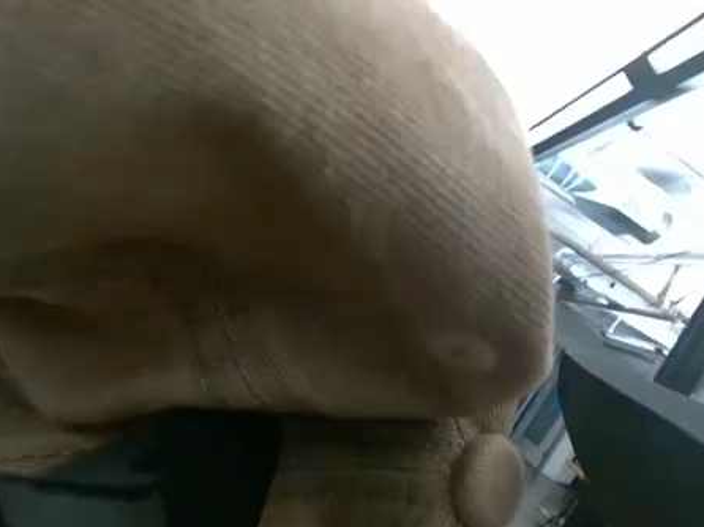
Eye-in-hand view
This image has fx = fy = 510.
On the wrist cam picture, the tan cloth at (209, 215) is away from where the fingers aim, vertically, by 42 mm up.
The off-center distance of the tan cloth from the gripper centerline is 31 mm to the left.
